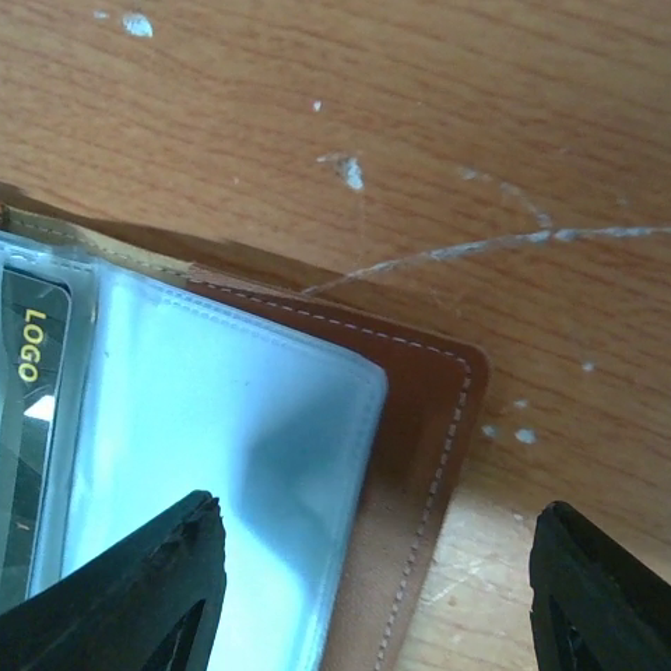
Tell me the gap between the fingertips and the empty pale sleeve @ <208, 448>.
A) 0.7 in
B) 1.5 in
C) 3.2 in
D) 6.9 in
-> B)
